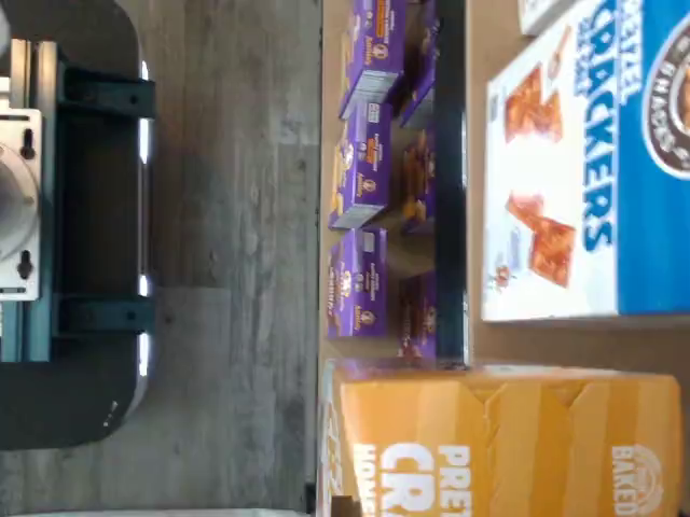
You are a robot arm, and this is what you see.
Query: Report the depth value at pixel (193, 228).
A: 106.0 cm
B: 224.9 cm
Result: A
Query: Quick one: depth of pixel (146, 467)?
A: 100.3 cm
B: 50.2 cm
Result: A
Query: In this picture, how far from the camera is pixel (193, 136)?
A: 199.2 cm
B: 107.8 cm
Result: B
